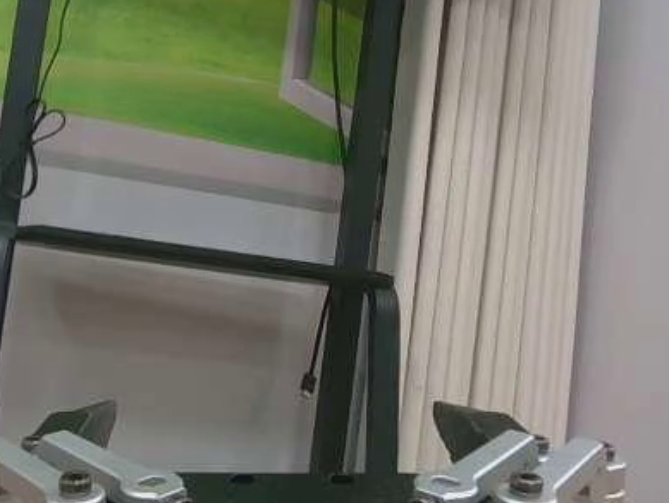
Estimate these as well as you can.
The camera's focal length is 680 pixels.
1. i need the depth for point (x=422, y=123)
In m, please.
Roughly 1.095m
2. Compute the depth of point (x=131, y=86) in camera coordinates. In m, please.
Roughly 1.023m
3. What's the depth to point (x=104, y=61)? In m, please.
Roughly 1.004m
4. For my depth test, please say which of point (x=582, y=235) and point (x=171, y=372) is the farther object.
Point (x=582, y=235)
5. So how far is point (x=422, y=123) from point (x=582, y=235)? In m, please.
Roughly 0.384m
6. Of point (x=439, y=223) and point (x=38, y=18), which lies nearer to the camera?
Point (x=38, y=18)
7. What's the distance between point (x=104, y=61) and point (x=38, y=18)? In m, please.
Roughly 0.160m
